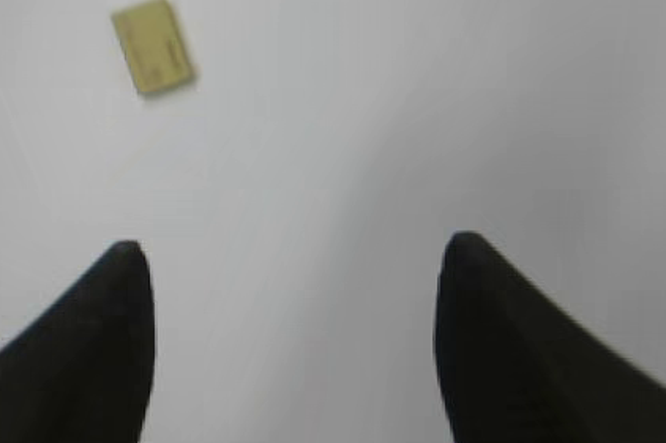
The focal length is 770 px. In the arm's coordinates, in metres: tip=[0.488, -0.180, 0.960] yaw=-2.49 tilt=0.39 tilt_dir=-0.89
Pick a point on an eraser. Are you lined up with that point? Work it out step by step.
Eraser: at (155, 46)
Going straight down, the gripper lands at: (297, 185)
Gap right in the image ≈ -0.051 m
Gap up in the image ≈ 0.052 m
Image right, in the arm's axes = (cos(yaw), sin(yaw)) = (cos(-2.49), sin(-2.49)) = (-0.795, -0.606)
Image up, in the arm's axes = (-sin(yaw), cos(yaw)) = (0.606, -0.795)
Move = gap right × image right + gap up × image up = -0.051 × (-0.795, -0.606) + 0.052 × (0.606, -0.795) = (0.072, -0.010) m
Goal = tip + move = (0.488, -0.180) + (0.072, -0.010) = (0.560, -0.190) m
Distance to move = √(0.072² + (-0.010)²) = 0.073 m
Lined up (within 0.02 m)? 0.073 ≥ 0.02, so no
